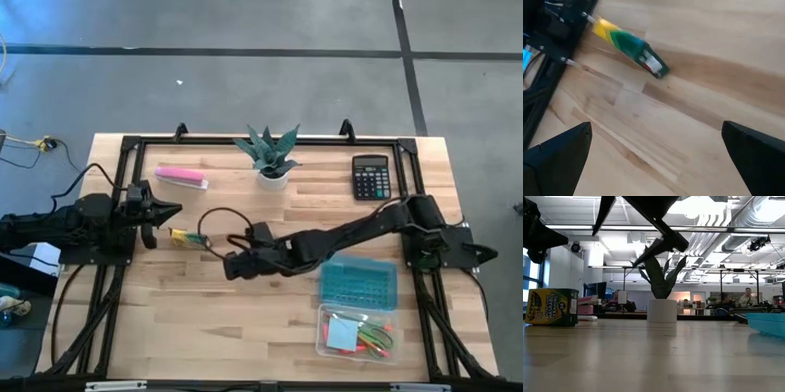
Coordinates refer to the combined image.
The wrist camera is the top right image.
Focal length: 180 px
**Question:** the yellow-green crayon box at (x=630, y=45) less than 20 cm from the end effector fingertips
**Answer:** yes

